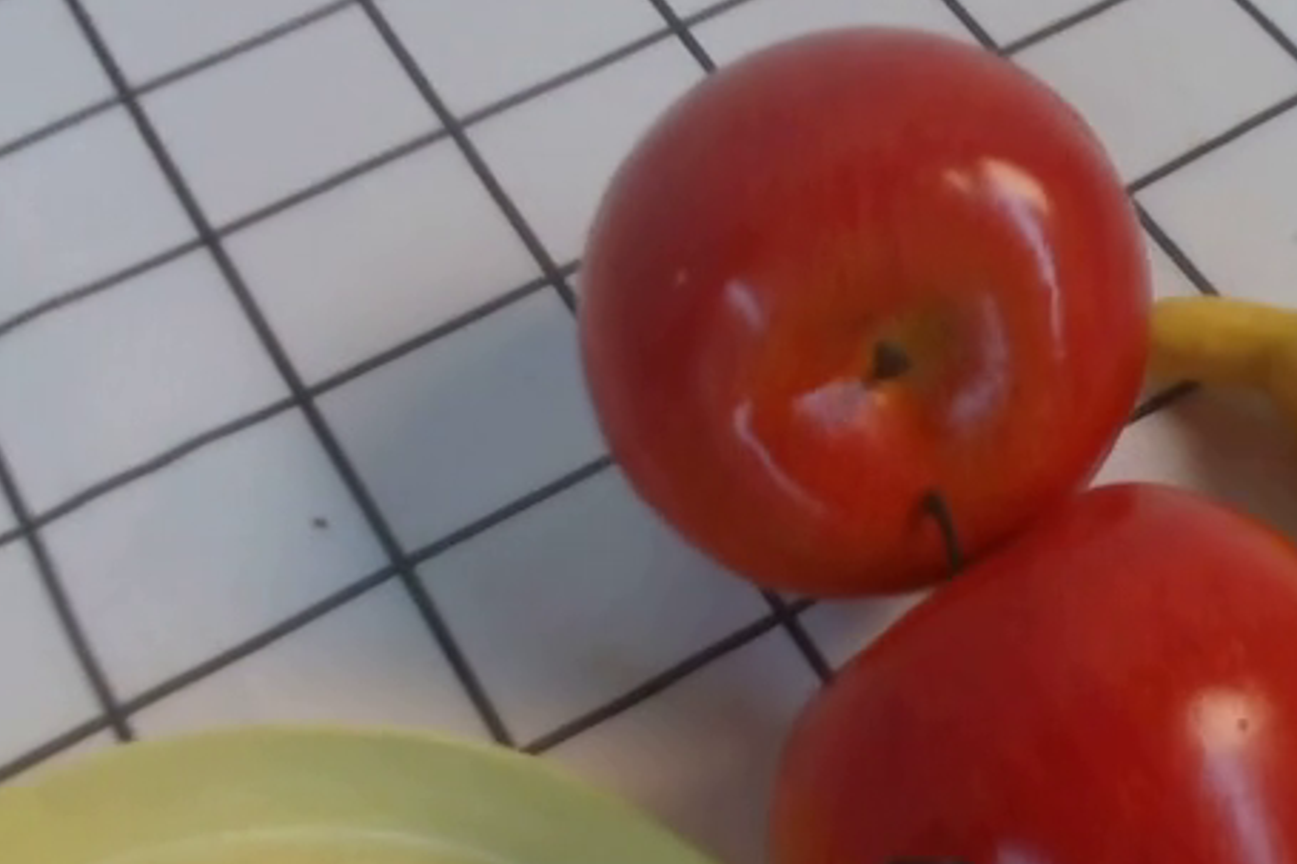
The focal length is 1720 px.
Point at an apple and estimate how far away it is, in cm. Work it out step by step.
Location: (865, 317)
Opposite edges: (622, 464), (1099, 146)
Span in pixels = sqrt((1099 - 622)**2 + (464 - 146)**2) = 573 px
Real span ~ 7.2 cm
Depth = focal length * real span / span in pixels = 1720 * 7.2 / 573 = 21.6 cm
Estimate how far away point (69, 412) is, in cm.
30.6
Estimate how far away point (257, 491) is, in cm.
29.8
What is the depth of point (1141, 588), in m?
0.20
